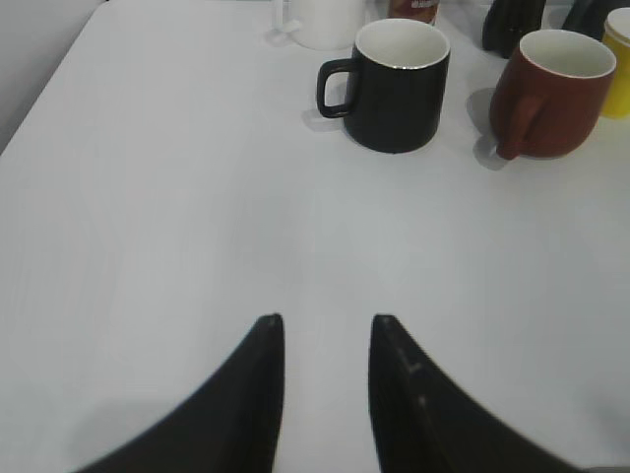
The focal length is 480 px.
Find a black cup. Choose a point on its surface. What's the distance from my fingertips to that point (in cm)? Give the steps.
Where the fingertips would meet: pixel (326, 363), depth: about 12.0 cm
Black cup: pixel (397, 68), depth: about 37.5 cm
Ahead = object depth - fingertip depth = 37.5 - 12.0 = 25.5 cm
Right of the fingertips: about 6.1 cm
Down from the fingertips: about -15.3 cm
Distance = sqrt(ahead^2 + right^2 + down^2) = sqrt(25.5^2 + 6.1^2 + (-15.3)^2) = 30.4 cm
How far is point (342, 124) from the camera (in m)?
0.46
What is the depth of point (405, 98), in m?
0.39
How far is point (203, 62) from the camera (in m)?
0.53
